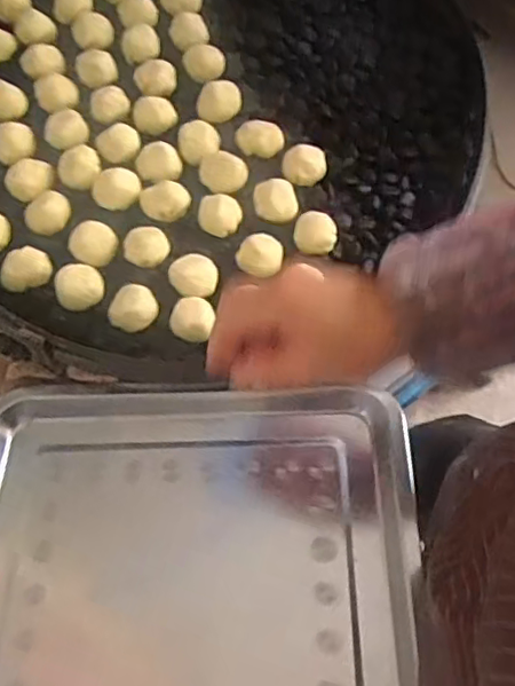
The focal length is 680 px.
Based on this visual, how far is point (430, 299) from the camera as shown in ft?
1.237

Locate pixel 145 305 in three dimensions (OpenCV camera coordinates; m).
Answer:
(-0.090, -0.031, 0.542)

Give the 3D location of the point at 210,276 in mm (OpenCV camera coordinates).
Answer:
(-39, -55, 559)

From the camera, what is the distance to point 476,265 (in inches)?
14.69

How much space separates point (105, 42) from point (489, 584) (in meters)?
0.586

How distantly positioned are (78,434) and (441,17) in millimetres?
525

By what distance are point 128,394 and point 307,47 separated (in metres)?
0.389

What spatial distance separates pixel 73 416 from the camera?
0.559 meters

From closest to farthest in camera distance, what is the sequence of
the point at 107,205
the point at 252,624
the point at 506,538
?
the point at 506,538, the point at 252,624, the point at 107,205

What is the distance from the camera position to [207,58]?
638mm

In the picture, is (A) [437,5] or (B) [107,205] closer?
(B) [107,205]

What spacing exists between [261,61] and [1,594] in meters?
0.524

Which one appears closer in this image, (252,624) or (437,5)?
(252,624)

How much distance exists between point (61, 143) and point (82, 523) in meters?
0.336

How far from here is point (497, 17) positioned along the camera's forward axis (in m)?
0.724

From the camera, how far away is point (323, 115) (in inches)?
25.11

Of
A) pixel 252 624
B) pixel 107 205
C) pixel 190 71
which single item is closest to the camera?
pixel 252 624

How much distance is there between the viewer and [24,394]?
565 millimetres

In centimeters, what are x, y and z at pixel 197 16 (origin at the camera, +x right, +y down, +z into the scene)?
(-5.9, -31.9, 64.7)

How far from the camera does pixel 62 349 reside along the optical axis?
1.770ft

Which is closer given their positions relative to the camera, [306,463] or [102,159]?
[306,463]

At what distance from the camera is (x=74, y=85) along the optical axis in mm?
635
